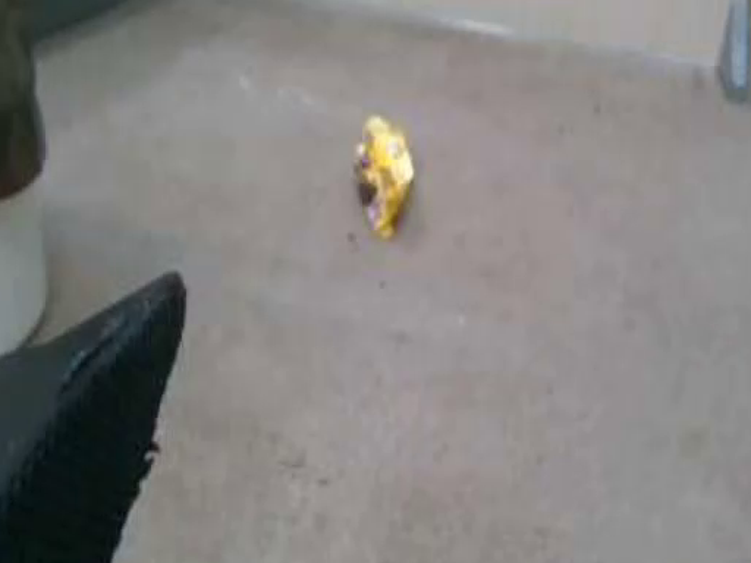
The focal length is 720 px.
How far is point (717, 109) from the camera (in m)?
1.25
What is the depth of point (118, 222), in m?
0.85
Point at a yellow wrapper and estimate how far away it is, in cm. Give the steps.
Location: (382, 154)
Edge pixels: (355, 177), (412, 177)
Apparent size = 412 − 355 = 57 px
True size ≈ 7.6 cm
Distance = focal length × true size / apparent size = 720 × 7.6 / 57 = 96.0 cm
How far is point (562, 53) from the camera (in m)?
1.43
